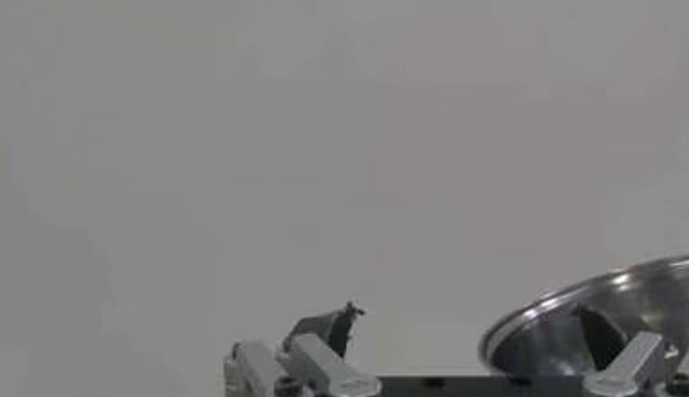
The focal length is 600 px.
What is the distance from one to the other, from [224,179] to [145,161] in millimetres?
91

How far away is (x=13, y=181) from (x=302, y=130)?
12.92 inches

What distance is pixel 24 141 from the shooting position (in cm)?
72.6

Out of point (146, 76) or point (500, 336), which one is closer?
point (500, 336)

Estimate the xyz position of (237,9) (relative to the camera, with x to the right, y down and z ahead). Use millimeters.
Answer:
(-120, -217, 701)

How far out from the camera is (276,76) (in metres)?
0.70

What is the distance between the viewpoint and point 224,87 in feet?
2.33

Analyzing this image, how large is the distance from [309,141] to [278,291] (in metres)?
0.18

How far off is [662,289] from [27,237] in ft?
2.23

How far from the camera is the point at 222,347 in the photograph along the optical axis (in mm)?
733

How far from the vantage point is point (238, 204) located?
71.7 centimetres

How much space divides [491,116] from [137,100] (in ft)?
1.34

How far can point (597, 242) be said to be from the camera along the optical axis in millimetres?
668

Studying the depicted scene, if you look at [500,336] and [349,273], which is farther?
[349,273]

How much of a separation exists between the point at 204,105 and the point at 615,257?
20.18 inches

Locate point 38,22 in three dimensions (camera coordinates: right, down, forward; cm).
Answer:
(-33.7, -19.7, 71.4)

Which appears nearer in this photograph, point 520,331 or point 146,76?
point 520,331

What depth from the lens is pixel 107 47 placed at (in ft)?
2.34

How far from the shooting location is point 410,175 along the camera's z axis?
69.8 centimetres

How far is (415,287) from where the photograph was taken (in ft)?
2.32

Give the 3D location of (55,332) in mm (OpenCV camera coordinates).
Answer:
(-328, 154, 742)
